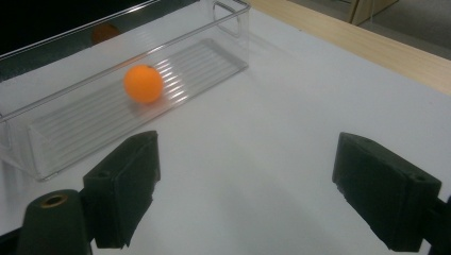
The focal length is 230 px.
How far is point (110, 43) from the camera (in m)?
0.265
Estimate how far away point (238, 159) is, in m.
0.207
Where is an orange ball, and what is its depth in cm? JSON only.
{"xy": [143, 81], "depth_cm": 23.6}
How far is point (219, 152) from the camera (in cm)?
21.3
